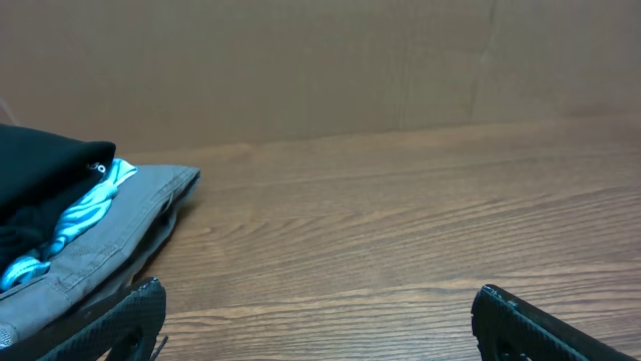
Q: gripper to the black garment near [47, 176]: go left or go right?
A. left
B. right
A: A.
Q: How far forward must the end effector still travel before its fingertips come level with the black garment near [47, 176]?
A. 372 mm
B. 186 mm
C. 93 mm
A: B.
